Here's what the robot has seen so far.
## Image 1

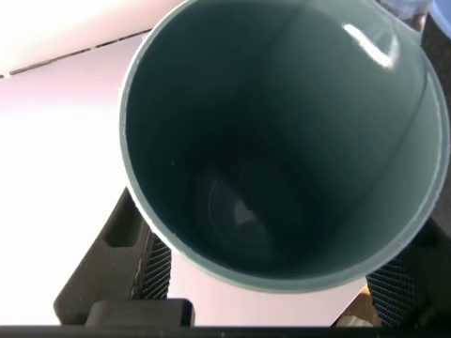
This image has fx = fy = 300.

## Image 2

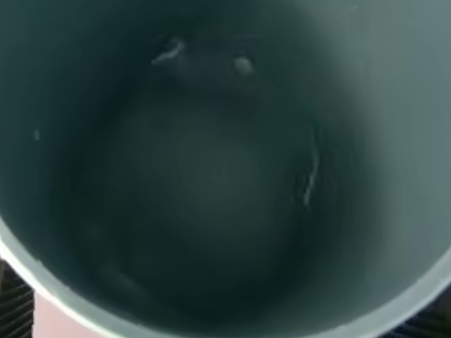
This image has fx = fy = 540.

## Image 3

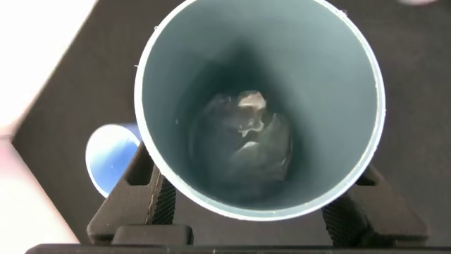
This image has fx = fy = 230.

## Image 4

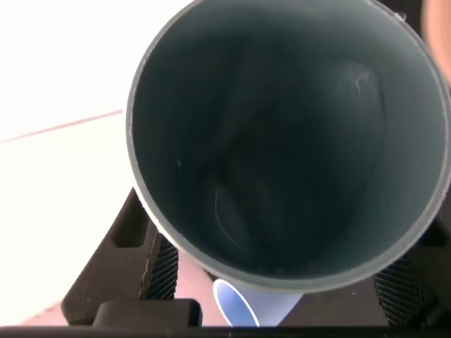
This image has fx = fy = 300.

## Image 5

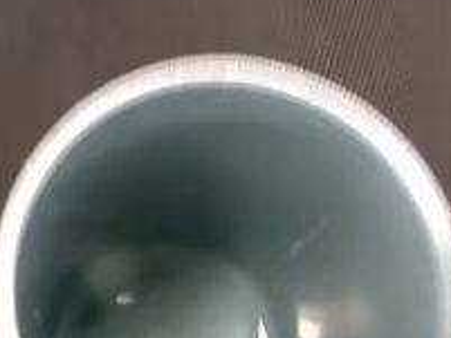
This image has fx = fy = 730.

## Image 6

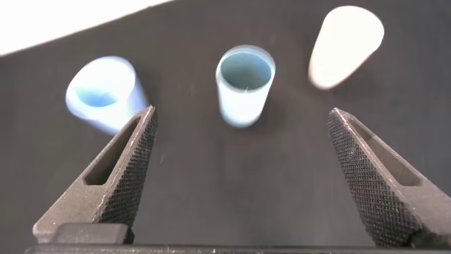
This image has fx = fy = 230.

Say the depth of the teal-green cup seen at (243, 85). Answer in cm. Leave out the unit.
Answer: 34.9
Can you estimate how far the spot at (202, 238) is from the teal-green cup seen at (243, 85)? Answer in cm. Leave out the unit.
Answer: 22.3
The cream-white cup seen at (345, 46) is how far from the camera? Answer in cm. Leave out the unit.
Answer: 29.5
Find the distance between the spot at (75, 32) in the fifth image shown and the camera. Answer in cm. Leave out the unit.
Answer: 22.8
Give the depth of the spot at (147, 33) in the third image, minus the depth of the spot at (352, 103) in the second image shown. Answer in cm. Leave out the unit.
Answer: 19.7
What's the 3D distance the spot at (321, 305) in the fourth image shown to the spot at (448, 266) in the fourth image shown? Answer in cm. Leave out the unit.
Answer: 32.8
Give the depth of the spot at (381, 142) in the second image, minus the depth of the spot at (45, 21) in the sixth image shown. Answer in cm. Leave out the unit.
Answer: -31.6
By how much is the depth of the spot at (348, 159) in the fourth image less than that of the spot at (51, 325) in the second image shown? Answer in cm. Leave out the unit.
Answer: 21.2
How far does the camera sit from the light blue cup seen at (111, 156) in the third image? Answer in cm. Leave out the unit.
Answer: 26.0
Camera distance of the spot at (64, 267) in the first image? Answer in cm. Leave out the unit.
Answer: 30.5
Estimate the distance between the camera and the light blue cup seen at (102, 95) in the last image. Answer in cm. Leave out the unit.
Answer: 31.8
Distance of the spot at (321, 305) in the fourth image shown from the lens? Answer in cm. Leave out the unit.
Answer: 36.3
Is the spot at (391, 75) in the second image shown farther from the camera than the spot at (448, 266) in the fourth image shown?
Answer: yep
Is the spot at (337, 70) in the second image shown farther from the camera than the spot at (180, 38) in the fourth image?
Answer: yep
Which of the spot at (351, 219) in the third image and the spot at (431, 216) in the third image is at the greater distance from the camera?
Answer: spot at (431, 216) in the third image
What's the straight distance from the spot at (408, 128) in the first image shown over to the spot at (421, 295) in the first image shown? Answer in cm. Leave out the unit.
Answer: 4.2
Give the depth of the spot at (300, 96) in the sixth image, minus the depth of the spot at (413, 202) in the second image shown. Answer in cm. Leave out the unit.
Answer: 28.5
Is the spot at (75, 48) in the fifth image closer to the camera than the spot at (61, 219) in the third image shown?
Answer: yep
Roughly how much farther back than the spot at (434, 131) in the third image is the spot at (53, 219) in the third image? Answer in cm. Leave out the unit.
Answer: 19.8
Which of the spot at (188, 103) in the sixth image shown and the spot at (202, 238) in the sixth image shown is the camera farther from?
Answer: spot at (188, 103) in the sixth image shown
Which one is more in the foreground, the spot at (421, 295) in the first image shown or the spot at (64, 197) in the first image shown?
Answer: spot at (421, 295) in the first image shown
